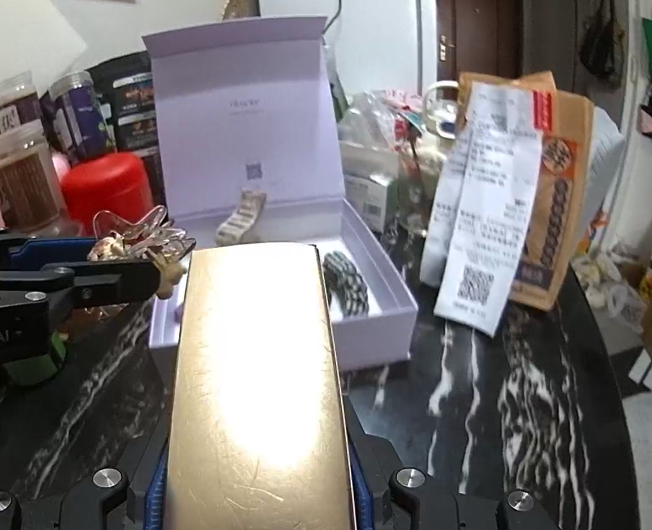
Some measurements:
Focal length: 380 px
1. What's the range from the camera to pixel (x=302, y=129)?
462 millimeters
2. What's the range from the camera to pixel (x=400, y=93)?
952 millimeters
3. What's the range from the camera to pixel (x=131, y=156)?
373 millimeters
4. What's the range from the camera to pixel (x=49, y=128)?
371 millimeters
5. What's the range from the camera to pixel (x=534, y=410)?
289 millimeters
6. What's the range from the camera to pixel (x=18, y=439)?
232 millimeters
